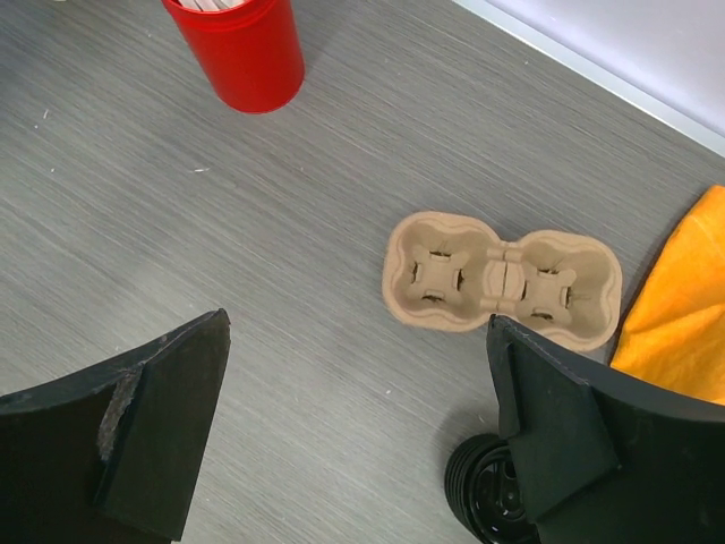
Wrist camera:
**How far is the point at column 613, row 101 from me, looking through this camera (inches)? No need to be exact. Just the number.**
19

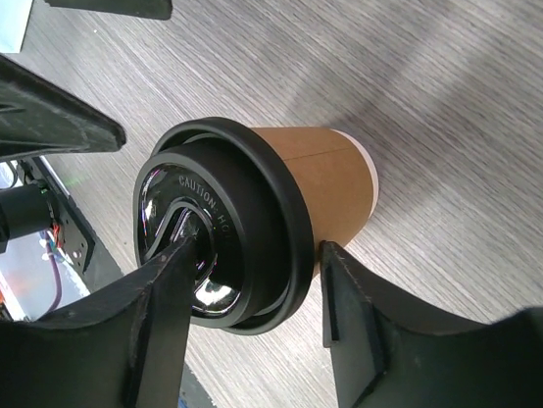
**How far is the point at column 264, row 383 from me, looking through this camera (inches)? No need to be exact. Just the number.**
12

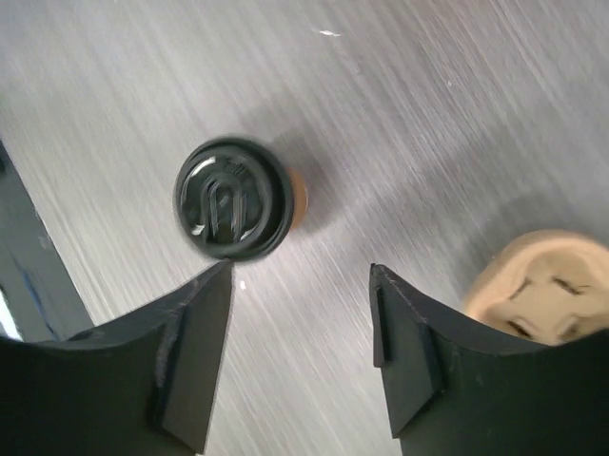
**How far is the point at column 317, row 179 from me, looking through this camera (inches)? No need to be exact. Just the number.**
13

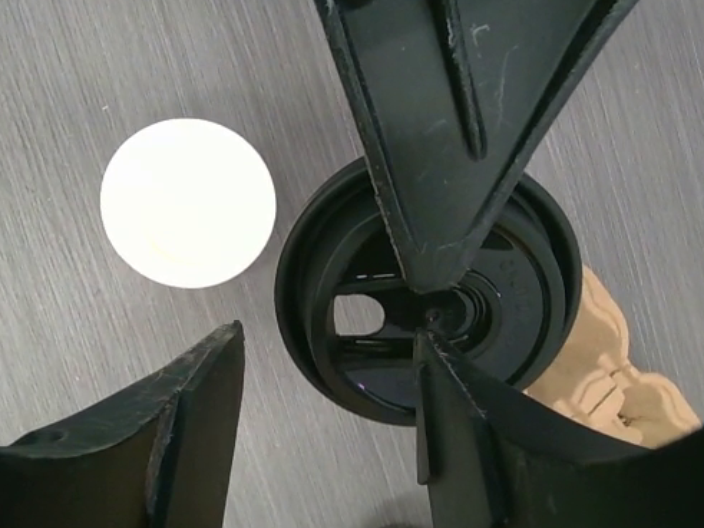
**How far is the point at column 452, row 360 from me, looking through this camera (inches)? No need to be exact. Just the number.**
5

